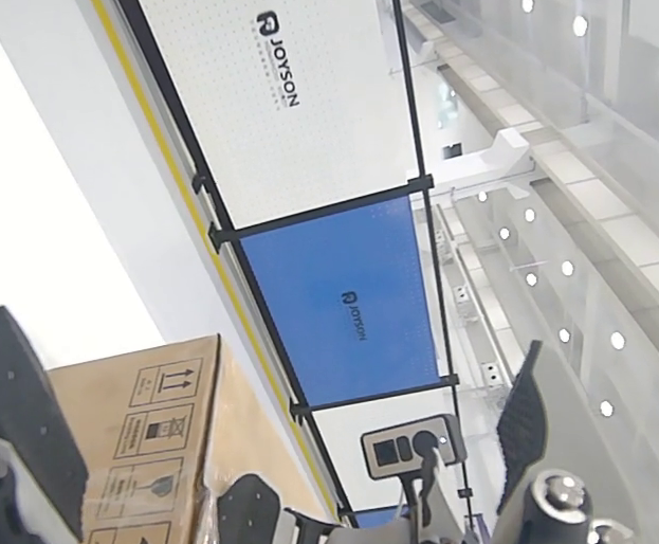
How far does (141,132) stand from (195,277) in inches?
26.33

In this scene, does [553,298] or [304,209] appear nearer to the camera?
[304,209]

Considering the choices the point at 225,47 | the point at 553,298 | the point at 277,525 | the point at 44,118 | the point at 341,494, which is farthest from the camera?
the point at 553,298

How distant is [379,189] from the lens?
2.599 m

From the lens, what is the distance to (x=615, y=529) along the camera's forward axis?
0.256ft

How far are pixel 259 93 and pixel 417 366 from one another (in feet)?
6.216

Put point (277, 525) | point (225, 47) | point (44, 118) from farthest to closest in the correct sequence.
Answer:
point (225, 47) → point (44, 118) → point (277, 525)

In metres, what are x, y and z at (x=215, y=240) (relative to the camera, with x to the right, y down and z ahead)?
(-0.604, -0.170, 2.689)

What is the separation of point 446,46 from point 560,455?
10085 mm

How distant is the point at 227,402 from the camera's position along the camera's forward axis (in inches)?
12.85

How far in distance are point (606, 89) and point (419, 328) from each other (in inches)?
215.23

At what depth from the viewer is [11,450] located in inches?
2.93

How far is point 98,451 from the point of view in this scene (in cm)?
28.5

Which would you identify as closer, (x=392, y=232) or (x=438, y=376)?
(x=392, y=232)

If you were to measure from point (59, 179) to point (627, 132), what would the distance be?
7.491 meters

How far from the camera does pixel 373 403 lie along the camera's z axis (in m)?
3.445

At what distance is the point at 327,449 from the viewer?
145.40 inches

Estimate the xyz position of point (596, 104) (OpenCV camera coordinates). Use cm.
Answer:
(345.5, -217.6, 708.1)

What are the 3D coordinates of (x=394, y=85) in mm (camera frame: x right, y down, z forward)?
(279, -815, 2330)

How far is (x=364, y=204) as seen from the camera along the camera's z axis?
2631mm

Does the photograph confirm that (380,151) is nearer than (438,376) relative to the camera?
Yes

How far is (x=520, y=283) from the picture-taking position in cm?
805.2

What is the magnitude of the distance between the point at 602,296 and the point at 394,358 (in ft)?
15.573
